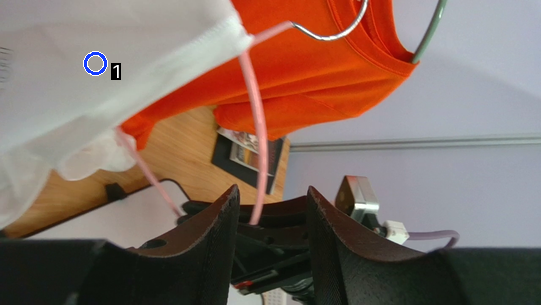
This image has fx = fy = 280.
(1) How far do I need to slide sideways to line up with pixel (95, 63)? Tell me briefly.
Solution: Looks like 116 mm left.
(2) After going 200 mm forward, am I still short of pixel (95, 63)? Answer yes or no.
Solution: no
